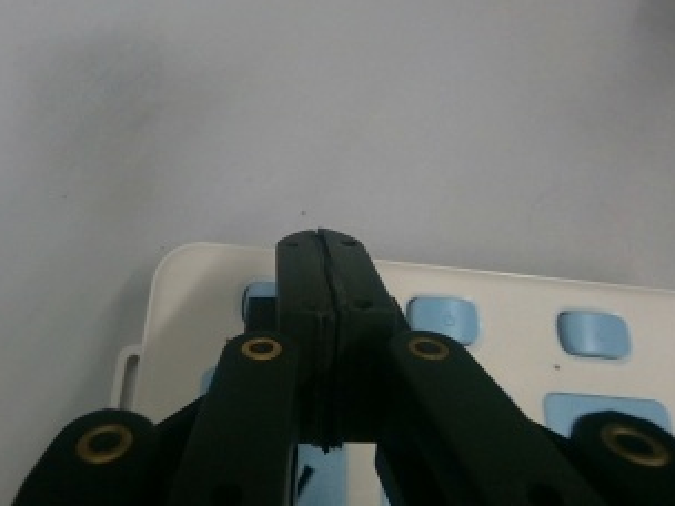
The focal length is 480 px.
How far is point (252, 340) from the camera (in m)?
0.073
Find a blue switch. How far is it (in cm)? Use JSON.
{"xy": [593, 331], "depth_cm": 12.9}
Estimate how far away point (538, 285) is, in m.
0.133
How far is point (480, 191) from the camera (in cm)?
17.7
